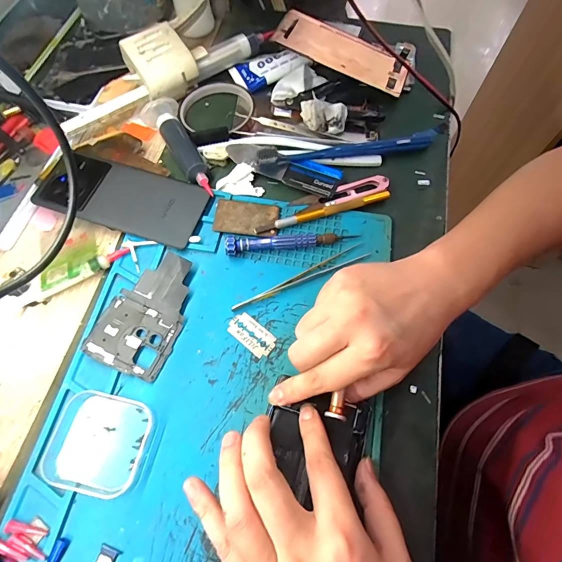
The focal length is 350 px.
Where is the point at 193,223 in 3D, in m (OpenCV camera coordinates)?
(-0.084, -0.055, 0.338)

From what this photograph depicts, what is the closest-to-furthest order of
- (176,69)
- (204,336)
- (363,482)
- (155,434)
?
(363,482)
(155,434)
(204,336)
(176,69)

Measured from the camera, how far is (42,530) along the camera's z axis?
0.770 feet

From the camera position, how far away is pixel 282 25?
422 millimetres

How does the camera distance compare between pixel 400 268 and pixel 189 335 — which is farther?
pixel 189 335

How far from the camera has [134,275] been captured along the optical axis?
1.041 feet

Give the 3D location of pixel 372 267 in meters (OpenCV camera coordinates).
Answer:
(0.069, -0.010, 0.268)

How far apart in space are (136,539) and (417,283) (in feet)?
0.86

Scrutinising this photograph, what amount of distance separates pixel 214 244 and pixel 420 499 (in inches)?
10.26

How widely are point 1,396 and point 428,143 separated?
0.46 metres

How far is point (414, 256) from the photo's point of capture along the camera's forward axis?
0.28m

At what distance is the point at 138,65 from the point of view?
37.0 centimetres

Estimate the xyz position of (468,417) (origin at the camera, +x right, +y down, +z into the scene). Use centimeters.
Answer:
(22.0, 16.1, 42.1)

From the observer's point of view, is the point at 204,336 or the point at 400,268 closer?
the point at 400,268

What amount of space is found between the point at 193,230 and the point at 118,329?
0.11m

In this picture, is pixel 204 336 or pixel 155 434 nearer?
pixel 155 434

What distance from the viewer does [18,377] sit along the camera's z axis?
0.29 meters

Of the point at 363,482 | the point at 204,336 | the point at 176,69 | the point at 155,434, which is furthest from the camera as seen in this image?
the point at 176,69

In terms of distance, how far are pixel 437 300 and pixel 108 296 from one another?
26.7 centimetres

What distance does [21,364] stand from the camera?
29.2 centimetres

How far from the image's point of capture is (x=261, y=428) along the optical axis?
0.753ft

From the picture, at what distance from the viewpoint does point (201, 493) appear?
8.47 inches

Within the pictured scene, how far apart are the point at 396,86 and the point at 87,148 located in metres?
0.35
